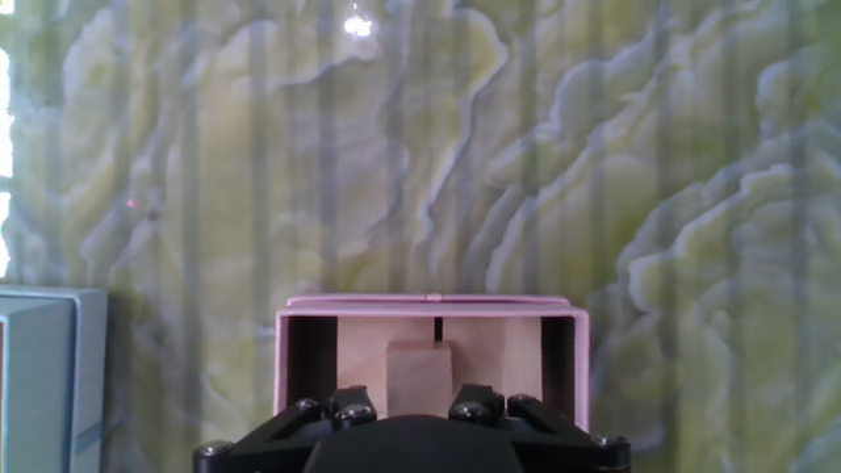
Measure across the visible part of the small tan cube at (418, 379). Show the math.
Actual size ≈ 2.9 cm
Endpoints: (386, 379), (451, 379)
Size in pixels = 451 − 386 = 65 px
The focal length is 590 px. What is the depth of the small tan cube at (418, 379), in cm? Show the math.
Distance = focal length × actual size ÷ size in pixels = 590 × 2.9 ÷ 65 = 26.3 cm
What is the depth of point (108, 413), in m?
0.344
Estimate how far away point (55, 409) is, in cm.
30.4
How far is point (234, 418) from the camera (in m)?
0.345
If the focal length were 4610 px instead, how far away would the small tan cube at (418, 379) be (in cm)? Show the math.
Distance = focal length × actual size ÷ size in pixels = 4610 × 2.9 ÷ 65 = 205.7 cm
